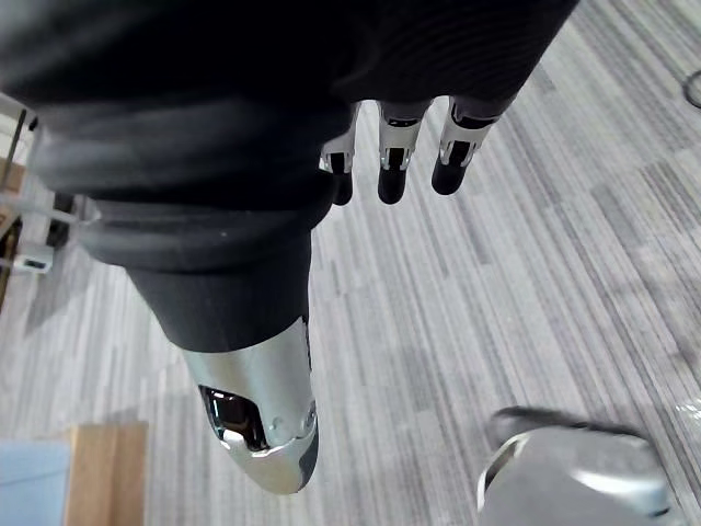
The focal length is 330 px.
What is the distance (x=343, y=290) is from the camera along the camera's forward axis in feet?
2.517

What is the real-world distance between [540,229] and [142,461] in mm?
1211

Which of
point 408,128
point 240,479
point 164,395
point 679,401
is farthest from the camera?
point 164,395

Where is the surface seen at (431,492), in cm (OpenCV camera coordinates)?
(14.5, 35.9, 54.5)

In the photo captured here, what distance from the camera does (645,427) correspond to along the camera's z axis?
443mm

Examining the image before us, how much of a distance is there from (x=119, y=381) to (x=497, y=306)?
1.263 metres

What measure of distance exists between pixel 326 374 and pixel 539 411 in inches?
15.64

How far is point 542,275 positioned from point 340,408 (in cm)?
45.1

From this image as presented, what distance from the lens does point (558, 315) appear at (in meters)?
0.531

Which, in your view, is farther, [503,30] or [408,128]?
[408,128]

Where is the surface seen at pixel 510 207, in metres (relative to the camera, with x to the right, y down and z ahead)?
(0.311, -0.120, 0.619)

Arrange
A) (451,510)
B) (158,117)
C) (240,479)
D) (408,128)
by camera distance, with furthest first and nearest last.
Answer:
(240,479) → (451,510) → (408,128) → (158,117)

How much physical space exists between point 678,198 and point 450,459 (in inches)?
20.97

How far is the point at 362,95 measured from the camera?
2.58 inches

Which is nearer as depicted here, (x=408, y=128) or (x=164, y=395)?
(x=408, y=128)

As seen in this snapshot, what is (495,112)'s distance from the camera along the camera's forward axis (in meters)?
0.093

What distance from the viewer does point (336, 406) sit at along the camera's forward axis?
0.689 meters

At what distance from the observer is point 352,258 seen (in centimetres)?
77.9

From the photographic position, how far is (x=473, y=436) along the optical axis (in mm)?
538

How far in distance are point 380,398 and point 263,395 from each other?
616 mm

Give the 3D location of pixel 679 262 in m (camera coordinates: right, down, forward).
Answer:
(0.484, -0.014, 0.476)

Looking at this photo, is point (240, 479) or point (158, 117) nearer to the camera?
point (158, 117)

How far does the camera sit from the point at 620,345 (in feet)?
1.580
